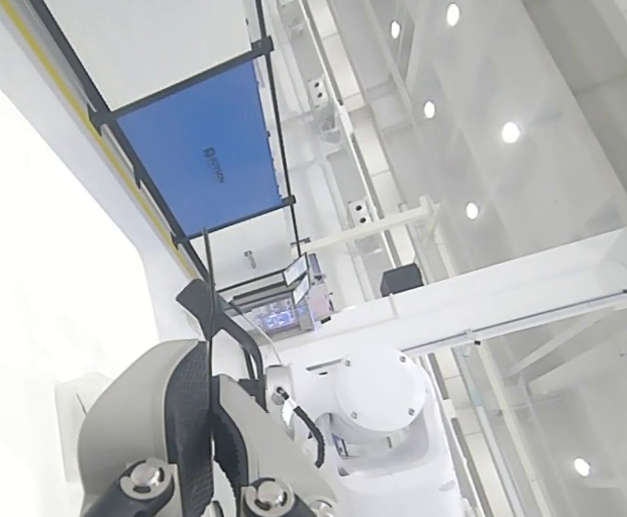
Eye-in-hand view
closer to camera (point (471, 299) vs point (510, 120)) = Point (471, 299).
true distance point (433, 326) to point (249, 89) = 1.62 meters.
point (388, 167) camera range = 5.22 meters.
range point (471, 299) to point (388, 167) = 2.64 meters.
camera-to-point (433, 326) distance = 2.84 meters.
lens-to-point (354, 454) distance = 0.38 meters.
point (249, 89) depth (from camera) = 2.64 meters.
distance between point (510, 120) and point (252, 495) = 4.33 meters.
